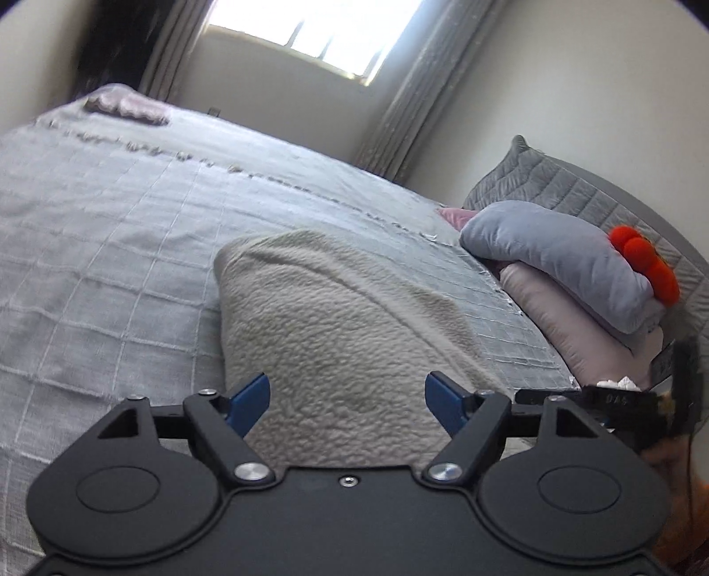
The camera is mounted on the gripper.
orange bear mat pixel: Not visible.
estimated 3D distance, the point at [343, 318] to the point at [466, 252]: 99.6 cm.
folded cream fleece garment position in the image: [336, 319]
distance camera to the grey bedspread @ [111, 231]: 29.9 cm.
